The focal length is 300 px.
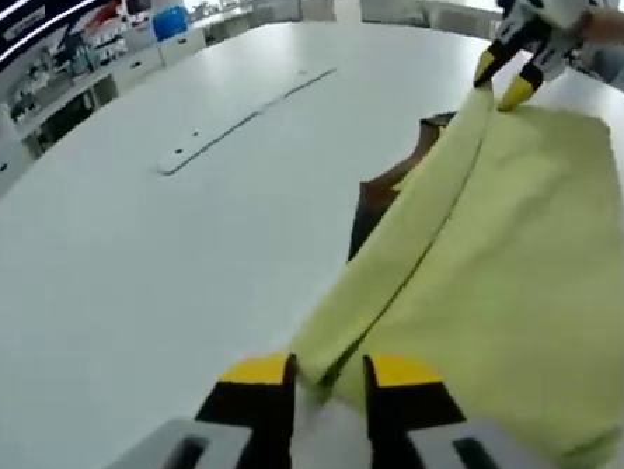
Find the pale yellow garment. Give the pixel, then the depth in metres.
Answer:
(525, 267), 0.146 metres

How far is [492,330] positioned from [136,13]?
551.9cm

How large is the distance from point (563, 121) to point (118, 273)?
49.3cm

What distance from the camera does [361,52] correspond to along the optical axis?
0.47 metres

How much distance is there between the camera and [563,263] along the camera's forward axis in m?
0.14

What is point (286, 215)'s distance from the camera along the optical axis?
0.695 ft

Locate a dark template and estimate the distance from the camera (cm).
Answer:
[370,204], 20.1 cm

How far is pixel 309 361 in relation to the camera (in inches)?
5.15

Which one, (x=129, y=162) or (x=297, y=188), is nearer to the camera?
(x=297, y=188)

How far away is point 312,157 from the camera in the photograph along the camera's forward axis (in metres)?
0.26

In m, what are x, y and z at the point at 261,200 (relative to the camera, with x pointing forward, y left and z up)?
(0.227, 0.039, 0.027)

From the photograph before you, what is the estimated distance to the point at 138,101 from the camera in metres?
0.53

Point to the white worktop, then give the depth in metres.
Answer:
[118,267], 0.206 metres

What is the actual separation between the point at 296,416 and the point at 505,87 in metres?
0.46

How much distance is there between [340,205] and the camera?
210mm

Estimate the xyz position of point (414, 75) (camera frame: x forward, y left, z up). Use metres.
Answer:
(0.367, -0.146, 0.232)

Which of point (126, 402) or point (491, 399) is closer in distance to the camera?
point (491, 399)

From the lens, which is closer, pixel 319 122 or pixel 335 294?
pixel 335 294

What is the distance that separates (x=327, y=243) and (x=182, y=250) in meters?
0.11

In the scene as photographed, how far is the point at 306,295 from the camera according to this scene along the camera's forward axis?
0.546 ft
